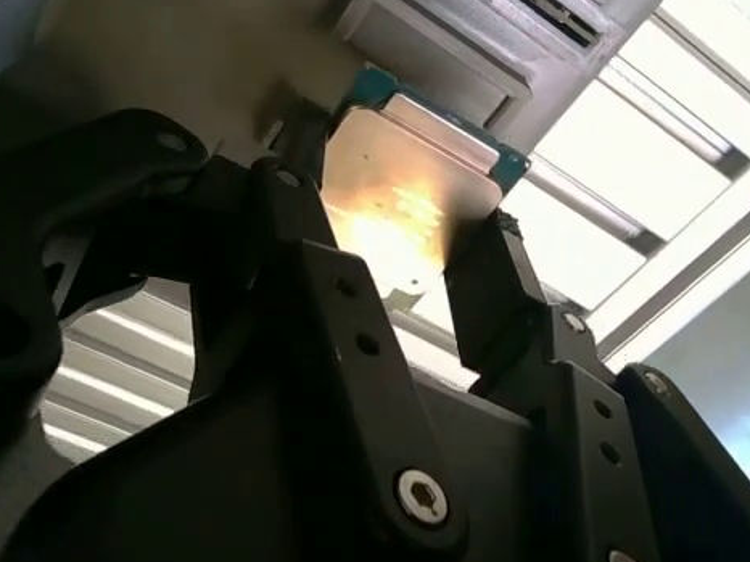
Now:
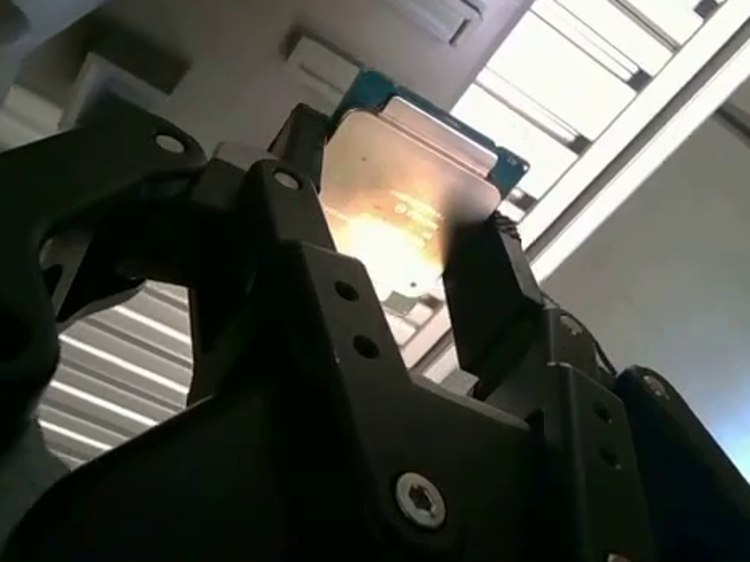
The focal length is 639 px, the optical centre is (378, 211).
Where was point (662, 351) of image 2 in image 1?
[679, 377]
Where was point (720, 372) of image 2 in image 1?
[740, 398]
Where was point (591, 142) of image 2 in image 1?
[665, 242]
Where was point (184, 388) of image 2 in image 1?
hidden
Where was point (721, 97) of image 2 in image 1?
out of view
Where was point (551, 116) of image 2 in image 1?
[614, 211]
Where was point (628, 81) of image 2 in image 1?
[719, 165]
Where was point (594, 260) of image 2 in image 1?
hidden
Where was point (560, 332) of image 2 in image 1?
on the gripper
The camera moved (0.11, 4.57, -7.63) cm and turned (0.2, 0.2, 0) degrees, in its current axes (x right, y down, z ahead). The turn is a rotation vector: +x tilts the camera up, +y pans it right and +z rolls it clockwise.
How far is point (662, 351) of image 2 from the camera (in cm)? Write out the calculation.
Same point in image 1: (679, 377)
Lens distortion: small
Corrected for the turn = (679, 377) rotated by (-0.2, -0.2, 0) degrees = (677, 379)
Parallax in y = 379 − 351 = 28 px
Pixels from centre = 379 − 211 = 168 px
Depth = (focal length × move down − pixels from centre × move ahead) / parallax = (639 × 4.57 − 168 × (-7.63)) / 28 = (2920.23 − (-1281.84)) / 28 = 4202.07 / 28 = 150.1 cm
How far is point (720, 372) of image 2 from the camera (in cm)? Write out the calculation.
Same point in image 1: (740, 398)
Lens distortion: small
Corrected for the turn = (740, 398) rotated by (-0.2, -0.2, 0) degrees = (737, 400)
Parallax in y = 400 − 372 = 28 px
Pixels from centre = 400 − 211 = 189 px
Depth = (focal length × move down − pixels from centre × move ahead) / parallax = (639 × 4.57 − 189 × (-7.63)) / 28 = (2920.23 − (-1442.07)) / 28 = 4362.3 / 28 = 155.8 cm
